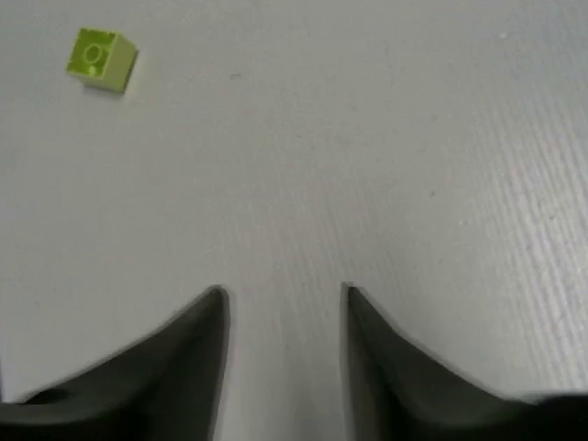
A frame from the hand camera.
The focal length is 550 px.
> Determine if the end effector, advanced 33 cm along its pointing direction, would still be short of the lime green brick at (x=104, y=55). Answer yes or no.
No
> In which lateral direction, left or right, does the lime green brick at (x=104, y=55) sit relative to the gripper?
Left
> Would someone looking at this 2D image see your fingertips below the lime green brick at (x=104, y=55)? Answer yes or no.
Yes
